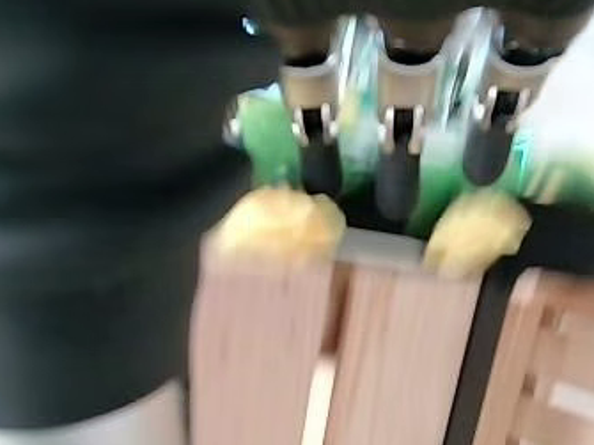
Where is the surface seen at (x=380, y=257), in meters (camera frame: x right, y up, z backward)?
(0.028, -0.012, -0.187)

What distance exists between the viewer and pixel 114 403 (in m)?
0.07

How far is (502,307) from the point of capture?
0.683ft

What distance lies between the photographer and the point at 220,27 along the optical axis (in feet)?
0.19

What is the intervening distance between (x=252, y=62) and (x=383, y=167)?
0.12 meters

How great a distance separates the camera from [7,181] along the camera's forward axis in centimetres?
5.4

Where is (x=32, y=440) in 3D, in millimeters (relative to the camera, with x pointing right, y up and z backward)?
(-32, -26, -66)

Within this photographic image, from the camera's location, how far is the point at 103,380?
0.07 metres

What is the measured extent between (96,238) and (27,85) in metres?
0.01

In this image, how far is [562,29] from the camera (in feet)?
0.34

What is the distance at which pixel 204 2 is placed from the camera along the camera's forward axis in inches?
2.22

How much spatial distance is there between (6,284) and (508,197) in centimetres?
18.2

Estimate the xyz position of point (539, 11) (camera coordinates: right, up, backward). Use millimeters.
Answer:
(37, 31, -91)

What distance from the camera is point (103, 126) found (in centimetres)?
5.4

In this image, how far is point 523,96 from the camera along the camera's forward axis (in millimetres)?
147
